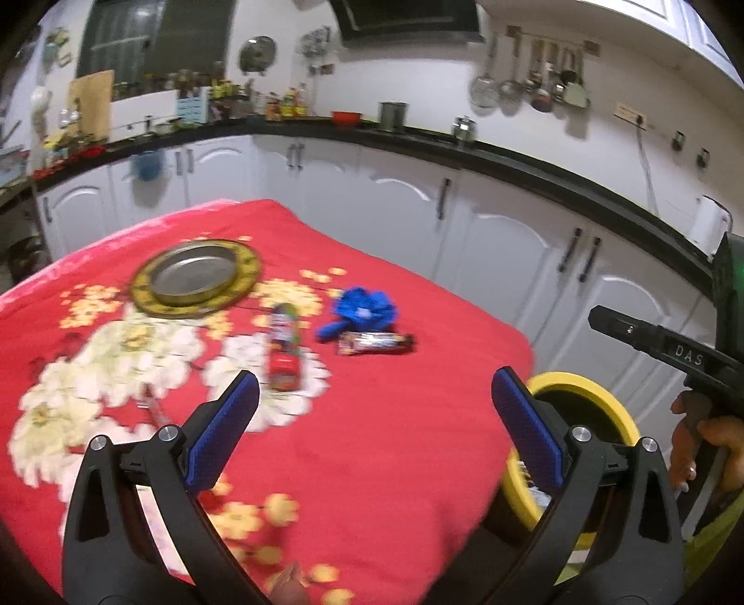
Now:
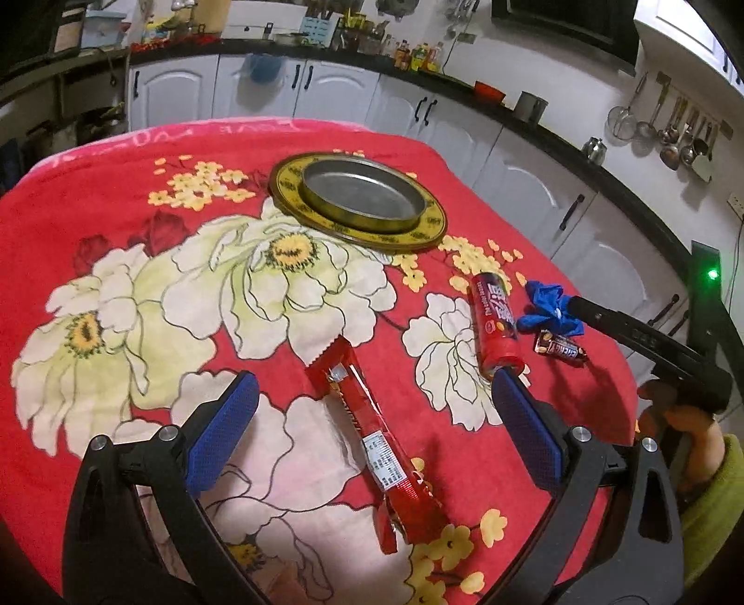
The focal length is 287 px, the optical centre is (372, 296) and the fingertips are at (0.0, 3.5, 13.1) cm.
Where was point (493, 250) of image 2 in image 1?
[307, 278]
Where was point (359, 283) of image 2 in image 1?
[177, 346]
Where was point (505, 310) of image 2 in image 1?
[283, 331]
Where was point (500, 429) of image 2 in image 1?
[287, 429]
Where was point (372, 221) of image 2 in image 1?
[190, 297]
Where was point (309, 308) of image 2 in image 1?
[145, 371]
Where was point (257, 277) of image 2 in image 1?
[116, 359]
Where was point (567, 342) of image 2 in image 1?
[377, 336]
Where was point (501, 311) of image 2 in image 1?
[279, 333]
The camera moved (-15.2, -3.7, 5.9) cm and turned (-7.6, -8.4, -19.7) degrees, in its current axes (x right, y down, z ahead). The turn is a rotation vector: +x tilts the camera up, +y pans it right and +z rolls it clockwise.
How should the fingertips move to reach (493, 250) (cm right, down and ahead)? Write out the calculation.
Match in image 1: (307, 278)
Lens distortion: too large to triangulate
Depth by eye ≈ 31.2 cm
Right of the camera ≈ 14.1 cm
Down from the camera ≈ -5.4 cm
Offset = (right, down, depth) - fingertips = (14.1, -5.4, 31.2) - (0.0, 3.5, 13.1) = (14.1, -8.9, 18.1) cm
Would closing now pinch that exact spot? no
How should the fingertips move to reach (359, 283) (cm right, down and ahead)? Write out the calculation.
Match in image 1: (177, 346)
Lens distortion: too large to triangulate
Depth by eye ≈ 20.6 cm
Right of the camera = (x - centre x) × depth / focal length = (359 - 372) × 20.6 / 287 = -0.9 cm
Down from the camera = (y - centre y) × depth / focal length = (283 - 296) × 20.6 / 287 = -0.9 cm
Offset = (right, down, depth) - fingertips = (-0.9, -0.9, 20.6) - (0.0, 3.5, 13.1) = (-0.9, -4.4, 7.5) cm
Would closing now pinch that exact spot? no
